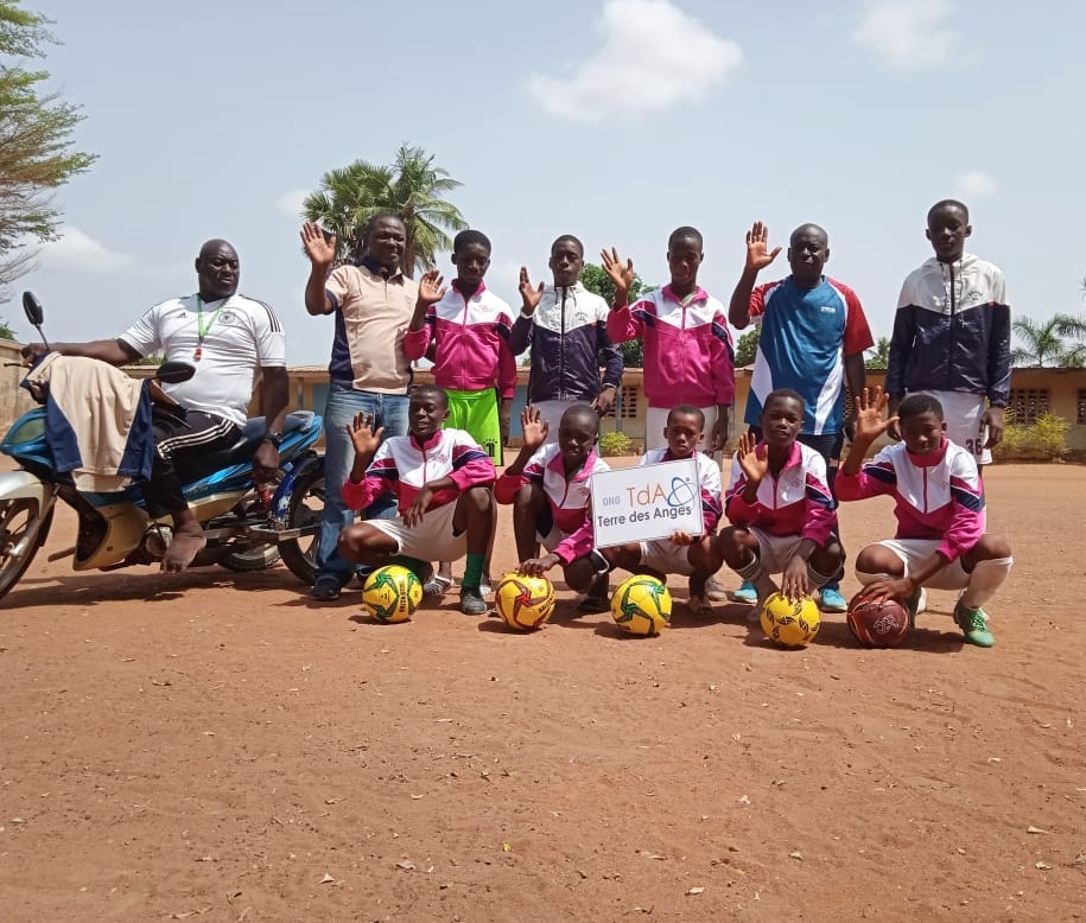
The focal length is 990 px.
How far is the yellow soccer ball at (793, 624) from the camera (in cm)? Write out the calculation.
Endpoints: (759, 619), (820, 619)
True size ≈ 32.9 cm
Size in the image = 820 − 759 = 61 px
Distance from the camera = focal length × true size ÷ size in the image = 990 × 32.9 ÷ 61 = 534.0 cm
